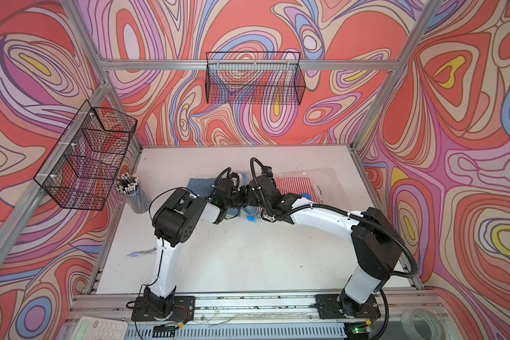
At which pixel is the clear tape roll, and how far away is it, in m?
(421, 325), 0.722 m
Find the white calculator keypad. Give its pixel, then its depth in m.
(88, 326), 0.691 m
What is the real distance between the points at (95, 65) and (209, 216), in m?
0.737
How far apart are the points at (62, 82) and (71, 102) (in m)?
0.071
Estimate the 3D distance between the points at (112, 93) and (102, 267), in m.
0.705
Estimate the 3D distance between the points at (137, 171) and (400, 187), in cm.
118.5
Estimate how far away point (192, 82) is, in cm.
99.5
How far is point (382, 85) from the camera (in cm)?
99.7
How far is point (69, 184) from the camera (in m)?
0.721
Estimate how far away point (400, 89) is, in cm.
92.9
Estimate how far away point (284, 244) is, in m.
0.897
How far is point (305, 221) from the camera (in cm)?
59.5
